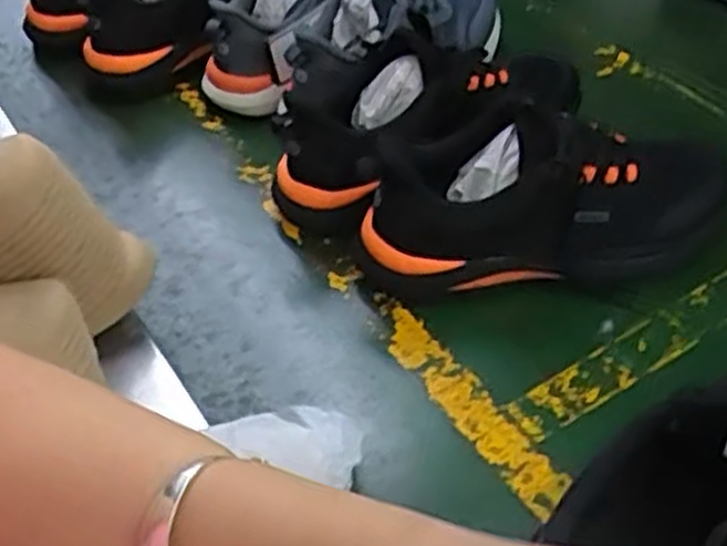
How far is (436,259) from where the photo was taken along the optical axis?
0.680 m

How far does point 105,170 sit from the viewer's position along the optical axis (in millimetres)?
847

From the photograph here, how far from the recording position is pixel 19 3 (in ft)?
3.518

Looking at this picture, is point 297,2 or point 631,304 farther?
point 297,2

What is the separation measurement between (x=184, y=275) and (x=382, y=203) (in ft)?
0.599

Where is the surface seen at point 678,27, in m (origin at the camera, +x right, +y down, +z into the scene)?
(0.382, -0.299, 1.081)

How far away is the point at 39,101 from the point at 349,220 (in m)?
0.409

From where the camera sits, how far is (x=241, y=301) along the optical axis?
2.369 feet

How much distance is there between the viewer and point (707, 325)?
704 millimetres

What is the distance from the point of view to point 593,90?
0.911m

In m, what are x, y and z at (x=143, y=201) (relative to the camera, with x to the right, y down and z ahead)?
(-0.208, -0.068, 0.813)

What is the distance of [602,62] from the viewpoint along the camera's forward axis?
94.0cm

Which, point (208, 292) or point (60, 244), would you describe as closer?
point (60, 244)

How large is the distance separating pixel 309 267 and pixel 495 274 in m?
0.163

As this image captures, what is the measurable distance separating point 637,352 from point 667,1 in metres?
0.580

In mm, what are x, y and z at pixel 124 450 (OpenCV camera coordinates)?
(-72, 53, 261)

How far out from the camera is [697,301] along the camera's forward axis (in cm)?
71.2

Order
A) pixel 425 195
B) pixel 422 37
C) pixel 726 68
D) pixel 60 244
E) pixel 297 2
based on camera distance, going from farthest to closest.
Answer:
pixel 726 68 → pixel 297 2 → pixel 422 37 → pixel 425 195 → pixel 60 244

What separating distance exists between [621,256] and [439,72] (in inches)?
8.21

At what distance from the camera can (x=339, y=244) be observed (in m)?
0.752

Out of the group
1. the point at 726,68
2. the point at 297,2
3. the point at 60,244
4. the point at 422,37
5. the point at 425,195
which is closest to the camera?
the point at 60,244

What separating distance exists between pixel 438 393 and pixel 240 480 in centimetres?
42.8

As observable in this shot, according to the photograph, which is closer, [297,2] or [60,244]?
[60,244]
